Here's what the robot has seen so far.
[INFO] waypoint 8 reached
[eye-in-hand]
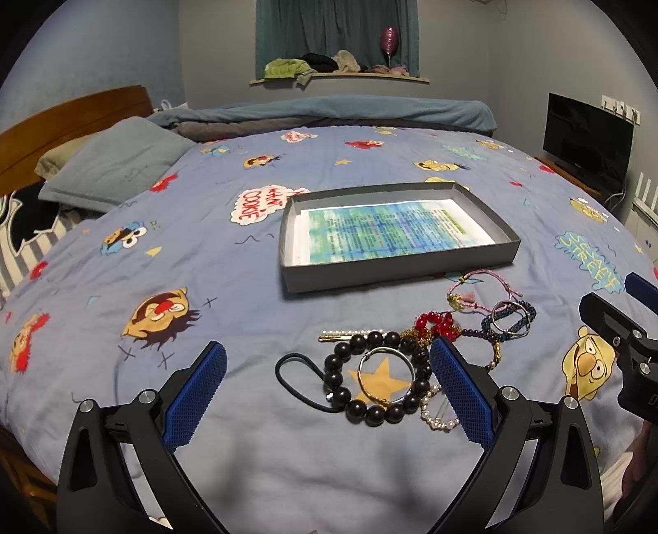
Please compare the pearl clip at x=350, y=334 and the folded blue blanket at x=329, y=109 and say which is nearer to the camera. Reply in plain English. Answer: Between the pearl clip at x=350, y=334 and the folded blue blanket at x=329, y=109, the one closer to the camera is the pearl clip.
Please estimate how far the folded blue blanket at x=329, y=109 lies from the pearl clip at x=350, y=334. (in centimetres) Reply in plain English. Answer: The 3D distance between the folded blue blanket at x=329, y=109 and the pearl clip at x=350, y=334 comes to 113.3cm.
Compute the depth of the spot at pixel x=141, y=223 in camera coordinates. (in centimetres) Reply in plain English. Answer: Seen from the camera, the spot at pixel x=141, y=223 lies at a depth of 41.7cm.
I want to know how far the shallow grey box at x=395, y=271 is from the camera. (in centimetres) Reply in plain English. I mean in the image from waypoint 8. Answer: The distance from the camera to the shallow grey box at x=395, y=271 is 25.8cm.
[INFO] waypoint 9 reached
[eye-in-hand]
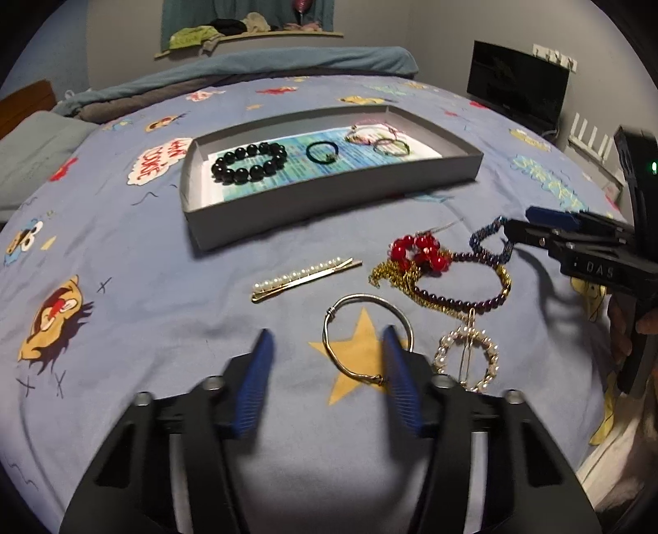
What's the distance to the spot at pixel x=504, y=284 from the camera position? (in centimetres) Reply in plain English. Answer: From where the picture was taken, the spot at pixel x=504, y=284 is about 14.1cm away.
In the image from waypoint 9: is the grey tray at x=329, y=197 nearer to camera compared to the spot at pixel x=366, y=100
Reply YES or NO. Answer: YES.
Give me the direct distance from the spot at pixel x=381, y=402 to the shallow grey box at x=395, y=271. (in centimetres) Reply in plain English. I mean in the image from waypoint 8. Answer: The spot at pixel x=381, y=402 and the shallow grey box at x=395, y=271 sit about 13.4cm from each other.
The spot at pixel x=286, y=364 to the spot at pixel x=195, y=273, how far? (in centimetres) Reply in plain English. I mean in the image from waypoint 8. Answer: The real-world distance between the spot at pixel x=286, y=364 and the spot at pixel x=195, y=273 is approximately 19.1cm.
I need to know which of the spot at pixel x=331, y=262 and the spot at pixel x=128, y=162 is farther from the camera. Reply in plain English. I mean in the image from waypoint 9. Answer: When the spot at pixel x=331, y=262 and the spot at pixel x=128, y=162 are compared by camera distance, the farther is the spot at pixel x=128, y=162.
